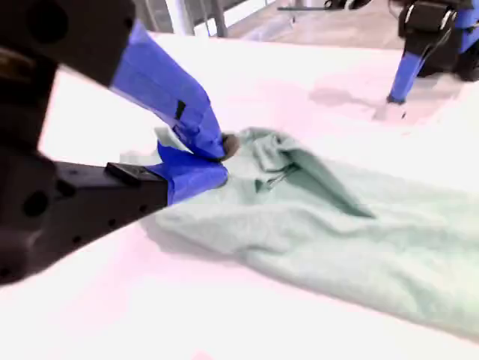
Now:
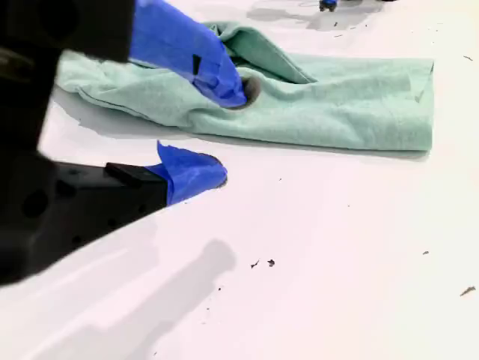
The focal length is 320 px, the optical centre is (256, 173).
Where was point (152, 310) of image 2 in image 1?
out of view
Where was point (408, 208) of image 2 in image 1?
out of view
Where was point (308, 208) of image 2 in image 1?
out of view
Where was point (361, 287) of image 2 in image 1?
out of view
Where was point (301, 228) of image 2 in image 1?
out of view
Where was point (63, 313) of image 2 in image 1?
out of view
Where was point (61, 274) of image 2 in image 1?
out of view
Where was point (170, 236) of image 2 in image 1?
out of view
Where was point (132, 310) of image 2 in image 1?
out of view
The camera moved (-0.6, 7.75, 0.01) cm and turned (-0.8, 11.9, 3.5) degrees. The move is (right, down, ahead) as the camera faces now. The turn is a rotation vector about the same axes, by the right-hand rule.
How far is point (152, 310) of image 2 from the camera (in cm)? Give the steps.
In image 1: out of view, so can't triangulate
Estimated depth ~ 13.0 cm
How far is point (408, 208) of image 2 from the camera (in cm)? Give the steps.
In image 1: out of view, so can't triangulate
Estimated depth ~ 16.8 cm
